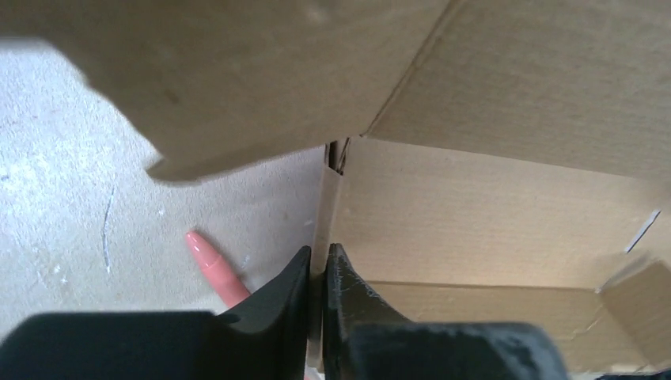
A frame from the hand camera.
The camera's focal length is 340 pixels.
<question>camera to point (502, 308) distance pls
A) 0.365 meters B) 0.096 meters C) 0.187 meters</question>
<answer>C)</answer>
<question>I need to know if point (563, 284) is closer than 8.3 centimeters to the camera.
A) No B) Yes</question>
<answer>A)</answer>
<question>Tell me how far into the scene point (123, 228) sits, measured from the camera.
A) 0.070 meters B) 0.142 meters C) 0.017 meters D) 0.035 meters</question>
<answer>B)</answer>
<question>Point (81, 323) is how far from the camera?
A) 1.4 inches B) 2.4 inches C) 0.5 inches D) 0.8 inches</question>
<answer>A)</answer>
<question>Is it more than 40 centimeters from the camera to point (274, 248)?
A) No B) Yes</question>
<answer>A)</answer>
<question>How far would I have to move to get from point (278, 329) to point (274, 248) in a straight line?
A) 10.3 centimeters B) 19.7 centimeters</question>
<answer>A)</answer>
